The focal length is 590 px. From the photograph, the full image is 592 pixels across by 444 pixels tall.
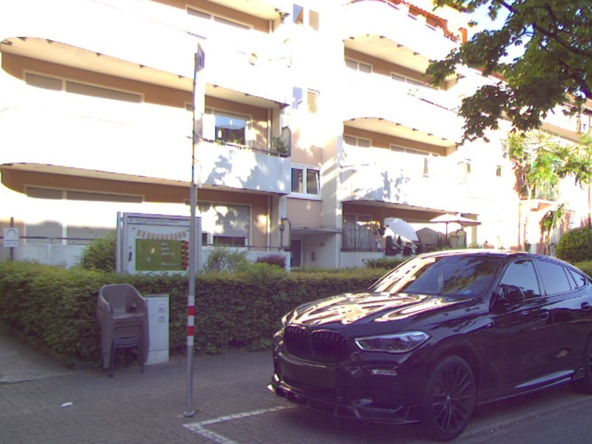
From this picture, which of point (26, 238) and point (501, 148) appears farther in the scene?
point (501, 148)

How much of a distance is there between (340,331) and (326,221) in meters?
15.6

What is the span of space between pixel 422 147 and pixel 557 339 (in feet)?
60.5

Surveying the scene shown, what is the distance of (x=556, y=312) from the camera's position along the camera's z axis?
20.1 ft

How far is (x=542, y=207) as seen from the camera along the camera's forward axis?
95.5ft

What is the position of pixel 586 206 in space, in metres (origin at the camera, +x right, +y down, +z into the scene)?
(16.24, -0.83, 32.14)

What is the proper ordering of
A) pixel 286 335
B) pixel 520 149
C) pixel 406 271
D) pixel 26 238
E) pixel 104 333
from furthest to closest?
pixel 520 149
pixel 26 238
pixel 104 333
pixel 406 271
pixel 286 335

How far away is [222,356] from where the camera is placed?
896 cm

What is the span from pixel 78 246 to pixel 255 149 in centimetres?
700

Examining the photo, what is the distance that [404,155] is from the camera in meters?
23.4

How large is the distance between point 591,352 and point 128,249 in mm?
6863

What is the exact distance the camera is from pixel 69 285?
28.1 feet

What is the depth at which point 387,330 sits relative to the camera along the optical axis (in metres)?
4.93

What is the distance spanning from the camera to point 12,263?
36.9 feet

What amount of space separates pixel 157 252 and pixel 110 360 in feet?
6.63

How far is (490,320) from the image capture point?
5409 mm

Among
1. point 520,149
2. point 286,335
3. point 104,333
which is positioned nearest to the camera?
point 286,335

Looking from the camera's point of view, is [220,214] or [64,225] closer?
[64,225]

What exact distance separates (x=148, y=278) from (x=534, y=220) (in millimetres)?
24801

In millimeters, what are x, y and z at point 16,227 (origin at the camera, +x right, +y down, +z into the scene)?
(-6744, 152, 14579)

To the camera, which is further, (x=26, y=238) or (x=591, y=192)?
(x=591, y=192)

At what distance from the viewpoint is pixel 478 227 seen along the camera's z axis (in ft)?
87.2

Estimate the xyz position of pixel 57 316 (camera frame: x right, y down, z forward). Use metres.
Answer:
(-3.56, 1.37, 8.87)
